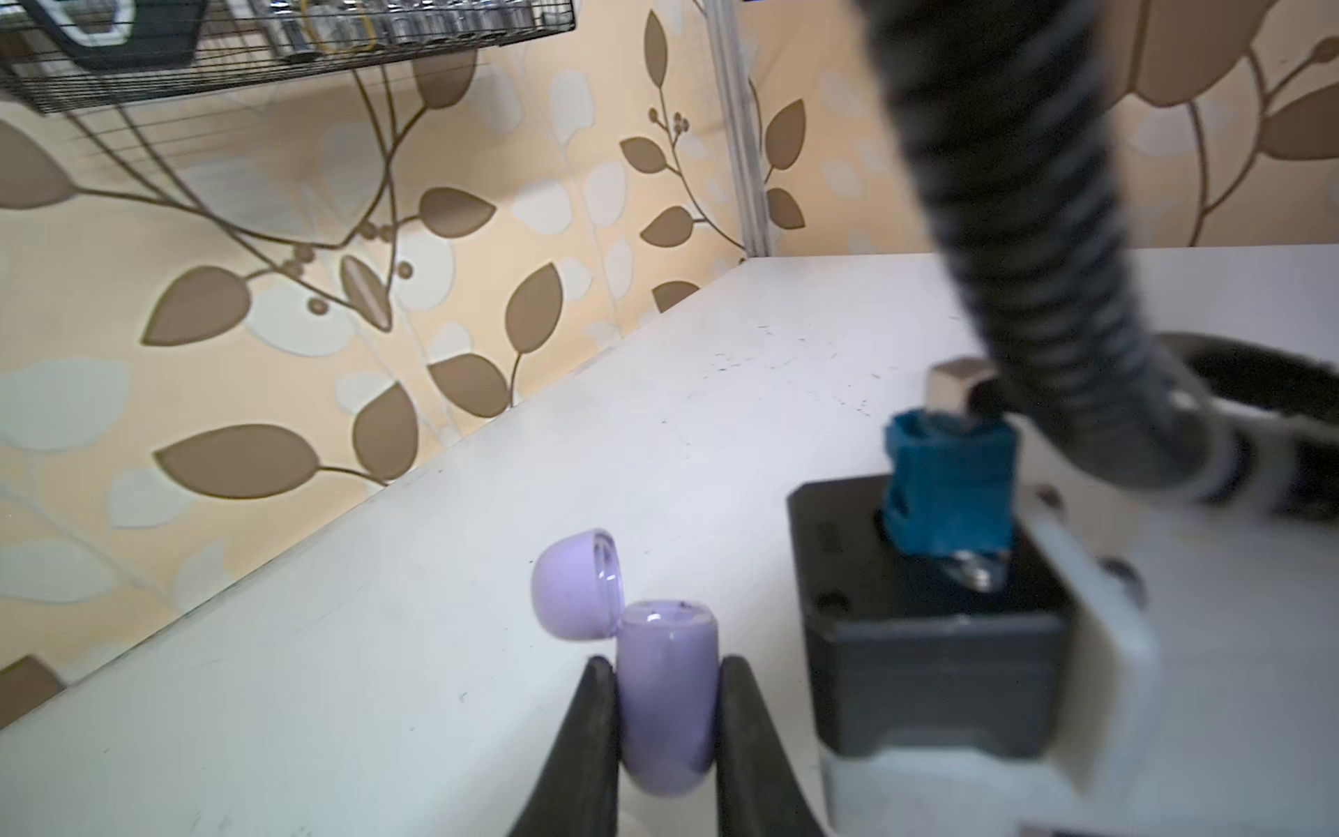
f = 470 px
To grasp the round lavender case at pixel 667,669, the gripper must open about 0.7 in.
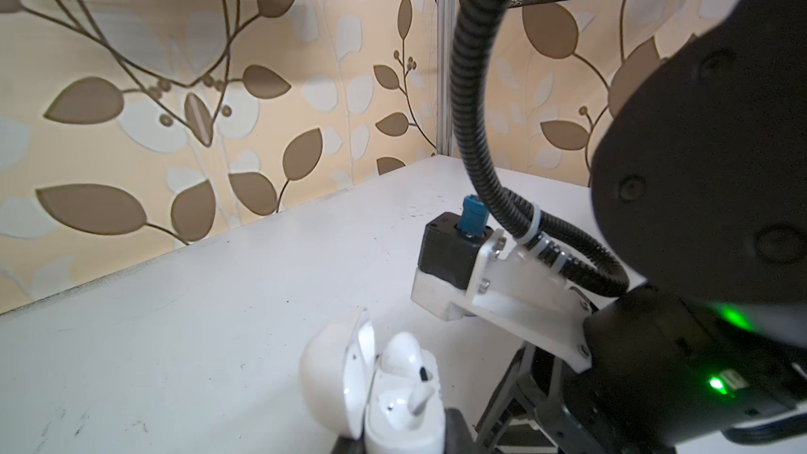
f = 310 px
To grasp the lid at pixel 338,352, the gripper must open about 0.8 in.
